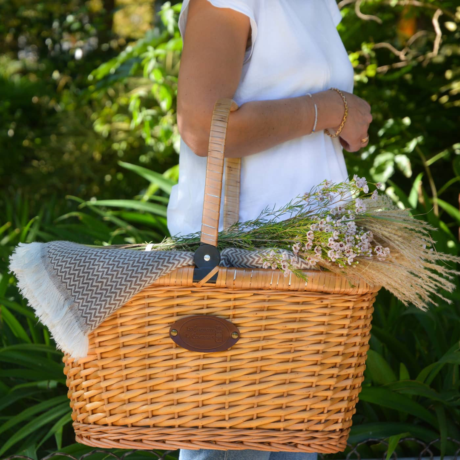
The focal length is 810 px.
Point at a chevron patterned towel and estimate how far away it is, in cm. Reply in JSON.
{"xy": [97, 282], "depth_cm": 102.9}
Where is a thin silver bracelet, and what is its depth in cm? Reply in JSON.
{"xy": [315, 115], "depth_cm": 111.5}
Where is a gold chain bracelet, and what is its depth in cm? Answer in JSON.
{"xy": [344, 115], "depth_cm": 115.7}
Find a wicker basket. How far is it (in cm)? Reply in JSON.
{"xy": [234, 380], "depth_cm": 103.9}
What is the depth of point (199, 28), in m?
1.061
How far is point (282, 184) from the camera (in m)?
1.140
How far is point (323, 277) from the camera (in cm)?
101.6
